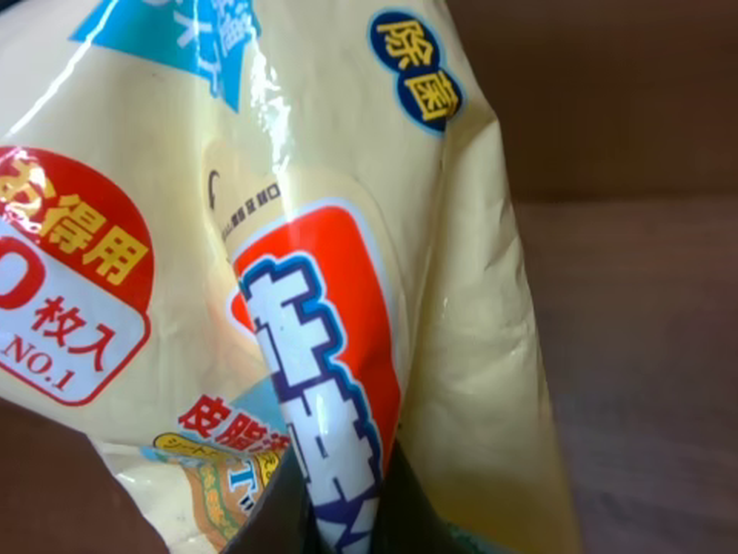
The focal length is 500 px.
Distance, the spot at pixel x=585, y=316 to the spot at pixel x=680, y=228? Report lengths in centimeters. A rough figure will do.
7 centimeters.
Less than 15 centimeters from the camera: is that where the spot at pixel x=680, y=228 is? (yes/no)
No.
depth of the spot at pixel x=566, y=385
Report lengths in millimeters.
255 millimeters.
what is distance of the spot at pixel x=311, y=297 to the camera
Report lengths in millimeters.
70 millimeters.
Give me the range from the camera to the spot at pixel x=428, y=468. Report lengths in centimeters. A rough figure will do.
11 centimeters.
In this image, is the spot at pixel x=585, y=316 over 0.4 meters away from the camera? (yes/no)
No.
